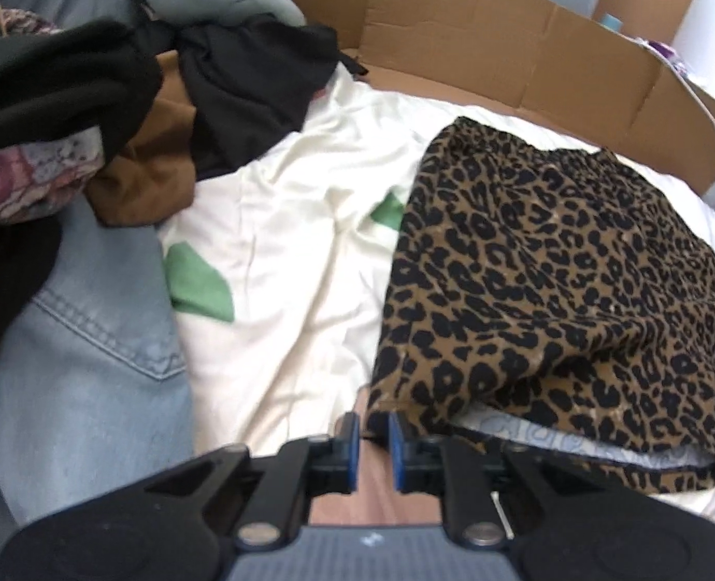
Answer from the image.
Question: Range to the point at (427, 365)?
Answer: about 0.206 metres

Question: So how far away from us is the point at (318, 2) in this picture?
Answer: about 0.500 metres

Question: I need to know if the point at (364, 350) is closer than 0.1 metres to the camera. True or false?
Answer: false

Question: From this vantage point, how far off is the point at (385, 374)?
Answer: about 0.210 metres

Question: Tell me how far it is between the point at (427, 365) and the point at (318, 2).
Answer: about 0.610 metres

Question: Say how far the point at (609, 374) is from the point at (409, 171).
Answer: about 0.247 metres

